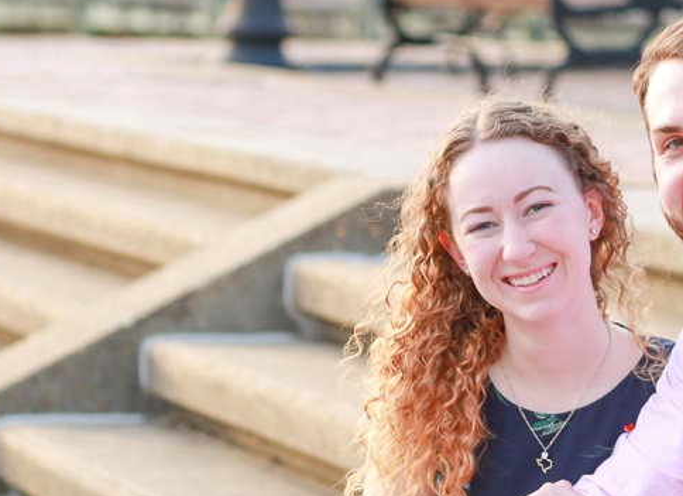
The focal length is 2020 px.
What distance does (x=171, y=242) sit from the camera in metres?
5.42

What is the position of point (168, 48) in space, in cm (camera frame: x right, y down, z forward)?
(-107, -124, 1284)

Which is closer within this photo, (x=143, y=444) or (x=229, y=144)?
(x=143, y=444)

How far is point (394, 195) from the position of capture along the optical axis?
193 inches

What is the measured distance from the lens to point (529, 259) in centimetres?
260

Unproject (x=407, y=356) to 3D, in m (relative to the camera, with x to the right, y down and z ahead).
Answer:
(0.09, 0.15, 2.72)

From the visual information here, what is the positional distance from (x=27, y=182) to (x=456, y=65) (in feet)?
17.9

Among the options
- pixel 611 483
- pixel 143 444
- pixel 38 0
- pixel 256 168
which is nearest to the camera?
pixel 611 483

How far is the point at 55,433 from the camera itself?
4686 millimetres

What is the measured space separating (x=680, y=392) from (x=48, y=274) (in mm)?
3469

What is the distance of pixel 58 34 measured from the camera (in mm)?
17077

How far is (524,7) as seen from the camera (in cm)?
904

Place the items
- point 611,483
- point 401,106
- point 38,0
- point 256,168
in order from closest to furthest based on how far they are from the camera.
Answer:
point 611,483, point 256,168, point 401,106, point 38,0

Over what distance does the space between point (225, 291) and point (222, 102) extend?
11.0 feet

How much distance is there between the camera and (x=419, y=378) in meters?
2.69

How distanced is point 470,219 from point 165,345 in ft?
7.29

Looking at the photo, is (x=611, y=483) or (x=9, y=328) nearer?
(x=611, y=483)

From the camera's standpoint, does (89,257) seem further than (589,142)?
Yes

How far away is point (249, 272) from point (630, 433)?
7.62ft

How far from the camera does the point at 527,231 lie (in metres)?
2.61

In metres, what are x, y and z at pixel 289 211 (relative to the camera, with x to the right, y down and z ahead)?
(-0.13, -0.09, 5.04)

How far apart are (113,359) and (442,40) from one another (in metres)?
5.85

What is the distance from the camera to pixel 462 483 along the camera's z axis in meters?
2.65
